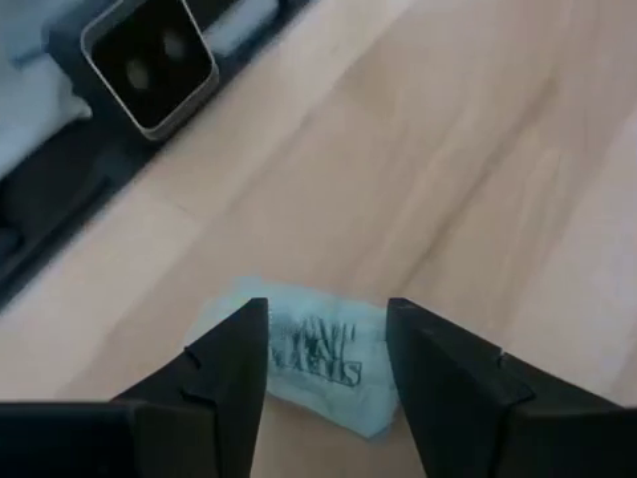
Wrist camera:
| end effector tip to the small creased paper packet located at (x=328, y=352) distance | 1.3 centimeters |
